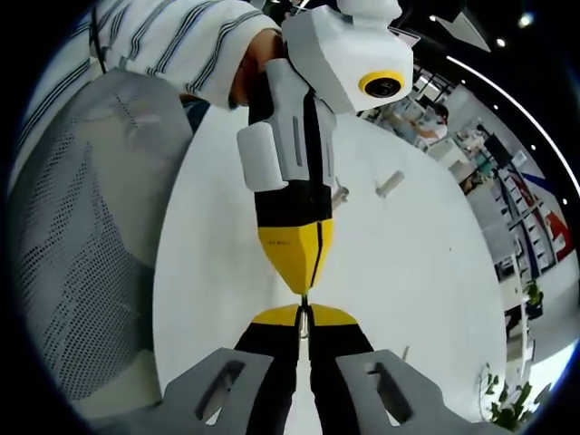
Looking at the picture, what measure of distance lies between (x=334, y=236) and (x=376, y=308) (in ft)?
0.38

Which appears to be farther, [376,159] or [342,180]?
[376,159]

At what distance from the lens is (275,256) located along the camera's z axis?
0.10 m

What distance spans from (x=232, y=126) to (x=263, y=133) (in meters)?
0.28

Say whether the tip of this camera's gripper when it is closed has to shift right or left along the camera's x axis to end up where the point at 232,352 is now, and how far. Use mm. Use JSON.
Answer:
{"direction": "left", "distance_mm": 28}

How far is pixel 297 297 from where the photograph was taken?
0.639ft

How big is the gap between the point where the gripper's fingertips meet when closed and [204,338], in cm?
10.5

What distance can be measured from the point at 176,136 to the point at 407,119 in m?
2.38

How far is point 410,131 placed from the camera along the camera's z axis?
1.78 m

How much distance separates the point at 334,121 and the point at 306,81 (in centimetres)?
5.5

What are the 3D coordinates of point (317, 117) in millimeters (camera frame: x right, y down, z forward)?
(12, -67, 112)

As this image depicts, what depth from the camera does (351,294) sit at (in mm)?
220

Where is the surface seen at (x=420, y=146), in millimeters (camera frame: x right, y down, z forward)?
(1440, -895, 1851)

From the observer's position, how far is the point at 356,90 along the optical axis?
0.297ft

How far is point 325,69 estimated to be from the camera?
73 mm

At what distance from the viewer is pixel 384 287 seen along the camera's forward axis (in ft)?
0.80

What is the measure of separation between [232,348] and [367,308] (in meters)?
0.17

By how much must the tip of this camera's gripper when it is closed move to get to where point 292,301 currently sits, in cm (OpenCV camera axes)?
(-1.2, 2.3, 6.6)

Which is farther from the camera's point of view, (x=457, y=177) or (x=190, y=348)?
(x=457, y=177)

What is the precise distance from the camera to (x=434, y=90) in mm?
3322

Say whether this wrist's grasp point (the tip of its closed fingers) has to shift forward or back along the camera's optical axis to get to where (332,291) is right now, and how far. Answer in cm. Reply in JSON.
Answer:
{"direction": "forward", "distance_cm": 8.8}

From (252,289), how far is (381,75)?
0.20 metres

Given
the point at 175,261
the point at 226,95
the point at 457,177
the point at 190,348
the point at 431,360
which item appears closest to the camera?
the point at 226,95

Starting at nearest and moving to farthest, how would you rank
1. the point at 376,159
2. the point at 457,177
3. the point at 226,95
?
the point at 226,95
the point at 376,159
the point at 457,177

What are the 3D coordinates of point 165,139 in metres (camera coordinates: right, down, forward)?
(-0.184, -0.112, 0.198)

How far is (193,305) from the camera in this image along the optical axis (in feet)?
0.49

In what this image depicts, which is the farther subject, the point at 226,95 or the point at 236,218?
the point at 236,218
